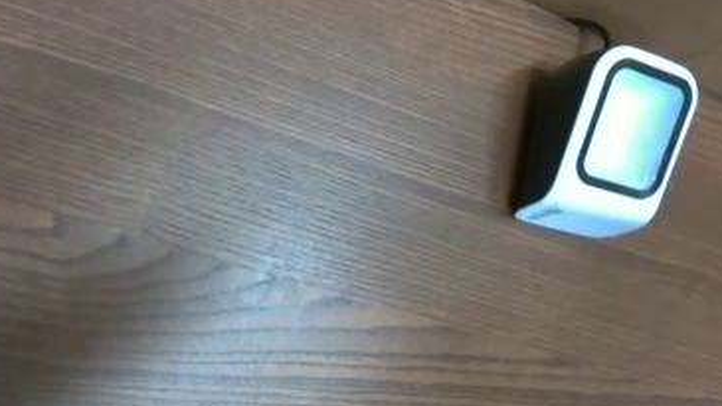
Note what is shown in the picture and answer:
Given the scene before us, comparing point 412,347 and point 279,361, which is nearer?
point 279,361

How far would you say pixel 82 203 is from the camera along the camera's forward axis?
382 millimetres

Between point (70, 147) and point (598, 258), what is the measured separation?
1.262ft

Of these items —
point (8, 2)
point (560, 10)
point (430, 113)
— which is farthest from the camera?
point (560, 10)

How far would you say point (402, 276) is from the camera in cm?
44.5

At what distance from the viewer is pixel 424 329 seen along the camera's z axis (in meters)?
0.446

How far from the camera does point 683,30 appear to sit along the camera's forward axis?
1.588 ft

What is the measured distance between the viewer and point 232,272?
1.336 feet

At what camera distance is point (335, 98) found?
17.33 inches

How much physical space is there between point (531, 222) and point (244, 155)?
0.704 ft

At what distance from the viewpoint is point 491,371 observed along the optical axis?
0.461 m

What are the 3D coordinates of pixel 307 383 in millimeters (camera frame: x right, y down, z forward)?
(-35, 118, 415)

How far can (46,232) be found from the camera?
0.375 m

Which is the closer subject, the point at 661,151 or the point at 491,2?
the point at 661,151

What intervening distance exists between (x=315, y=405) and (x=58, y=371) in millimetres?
155

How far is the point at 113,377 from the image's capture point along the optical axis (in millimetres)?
378

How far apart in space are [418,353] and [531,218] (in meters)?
0.129

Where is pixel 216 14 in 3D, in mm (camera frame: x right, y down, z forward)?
(-91, -119, 419)

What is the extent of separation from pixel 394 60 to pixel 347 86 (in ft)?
0.135

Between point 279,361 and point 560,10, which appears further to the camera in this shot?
point 560,10

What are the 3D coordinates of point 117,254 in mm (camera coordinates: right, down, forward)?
(-144, 31, 386)

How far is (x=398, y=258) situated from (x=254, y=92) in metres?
0.147

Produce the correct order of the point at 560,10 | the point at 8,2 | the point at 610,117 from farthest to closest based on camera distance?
the point at 560,10, the point at 610,117, the point at 8,2
